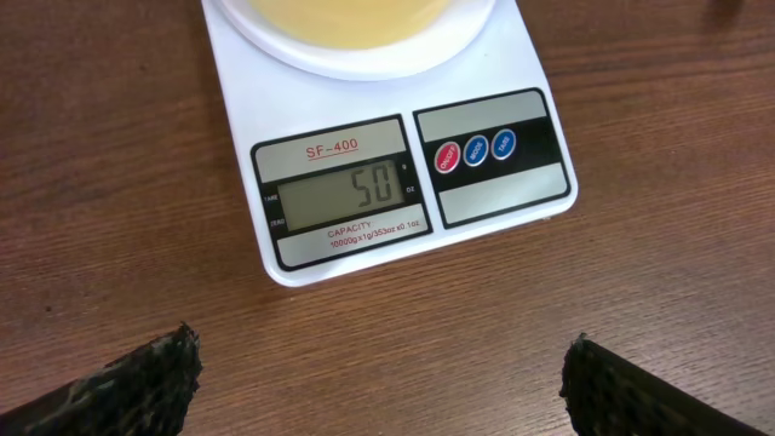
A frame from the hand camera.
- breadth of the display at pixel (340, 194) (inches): 0.8
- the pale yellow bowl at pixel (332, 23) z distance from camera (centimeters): 16.4
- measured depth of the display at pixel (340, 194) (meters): 0.172
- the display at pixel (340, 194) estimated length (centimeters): 5.2
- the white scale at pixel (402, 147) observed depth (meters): 0.179
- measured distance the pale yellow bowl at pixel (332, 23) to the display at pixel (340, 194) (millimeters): 72
